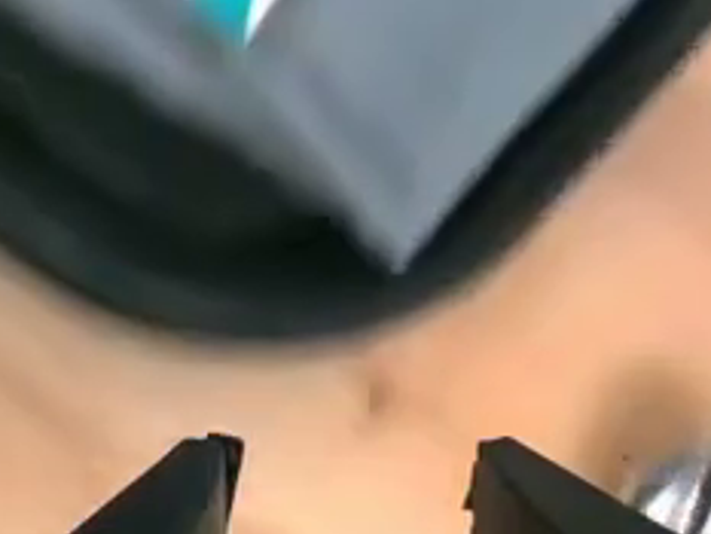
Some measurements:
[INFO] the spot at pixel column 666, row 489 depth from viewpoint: 9.0 in
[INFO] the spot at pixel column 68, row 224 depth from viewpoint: 7.9 in
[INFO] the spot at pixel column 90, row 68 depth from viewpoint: 7.7 in
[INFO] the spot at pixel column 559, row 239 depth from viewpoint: 8.3 in
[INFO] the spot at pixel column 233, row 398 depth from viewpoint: 8.7 in
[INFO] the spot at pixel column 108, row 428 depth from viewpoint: 8.8 in
